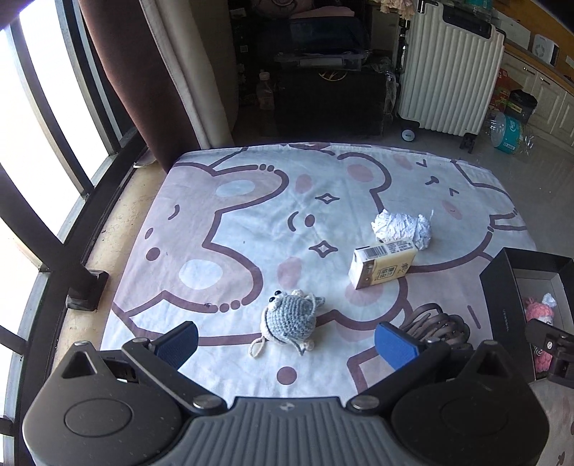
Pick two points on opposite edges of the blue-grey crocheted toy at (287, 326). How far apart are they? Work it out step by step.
Physical size ≈ 5.4 cm
Opposite edges: (260, 320), (312, 332)
Size in the image = sqrt((312 - 260)^2 + (332 - 320)^2) = 53 px
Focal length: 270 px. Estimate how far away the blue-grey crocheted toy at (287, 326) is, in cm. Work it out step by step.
Depth = focal length * physical size / size in the image = 270 * 5.4 / 53 = 27.5 cm
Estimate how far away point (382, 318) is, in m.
0.296
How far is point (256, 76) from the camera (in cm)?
68.4
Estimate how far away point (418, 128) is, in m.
0.785
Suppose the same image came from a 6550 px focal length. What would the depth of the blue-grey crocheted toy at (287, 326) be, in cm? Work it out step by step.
Depth = focal length * physical size / size in the image = 6550 * 5.4 / 53 = 667.4 cm
